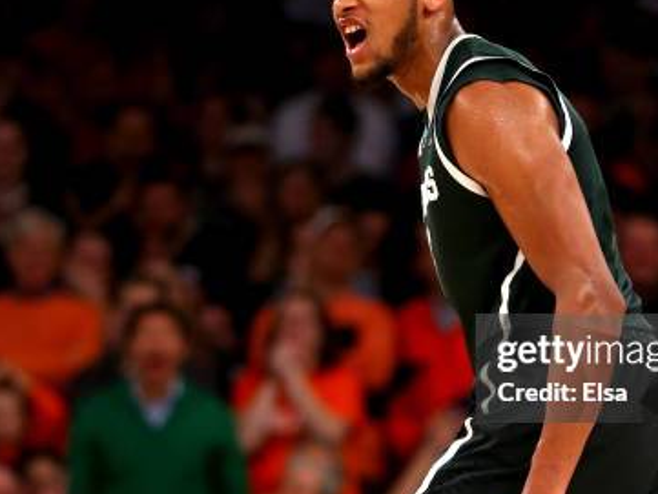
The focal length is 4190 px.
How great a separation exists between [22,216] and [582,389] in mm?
9817

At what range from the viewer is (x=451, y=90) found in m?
7.37

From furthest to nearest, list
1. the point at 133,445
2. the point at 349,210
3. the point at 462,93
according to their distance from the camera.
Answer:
the point at 349,210, the point at 133,445, the point at 462,93

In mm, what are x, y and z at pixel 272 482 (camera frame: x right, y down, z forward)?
(-211, 880, 15676)

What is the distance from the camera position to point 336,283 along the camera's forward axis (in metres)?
16.8

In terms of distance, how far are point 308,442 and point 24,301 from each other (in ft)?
5.17

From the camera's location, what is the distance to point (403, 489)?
15.4 metres

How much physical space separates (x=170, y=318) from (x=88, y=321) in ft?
4.12

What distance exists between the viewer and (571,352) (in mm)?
6922

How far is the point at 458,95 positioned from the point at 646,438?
2.31 feet

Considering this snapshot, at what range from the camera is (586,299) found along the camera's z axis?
22.8ft

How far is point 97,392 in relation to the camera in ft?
50.3

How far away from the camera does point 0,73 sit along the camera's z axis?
19.9 metres

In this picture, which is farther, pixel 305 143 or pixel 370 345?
pixel 305 143

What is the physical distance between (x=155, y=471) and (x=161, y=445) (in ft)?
0.35

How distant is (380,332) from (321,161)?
251 cm

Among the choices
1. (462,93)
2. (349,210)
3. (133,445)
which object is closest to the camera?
(462,93)

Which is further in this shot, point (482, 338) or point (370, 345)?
point (370, 345)

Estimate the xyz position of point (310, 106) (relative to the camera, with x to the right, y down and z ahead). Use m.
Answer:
(-0.09, -0.66, 19.74)

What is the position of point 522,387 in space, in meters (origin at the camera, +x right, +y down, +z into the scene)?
(0.35, 0.25, 7.50)

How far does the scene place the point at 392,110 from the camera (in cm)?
1978

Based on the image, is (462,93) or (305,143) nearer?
(462,93)

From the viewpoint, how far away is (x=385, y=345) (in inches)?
647
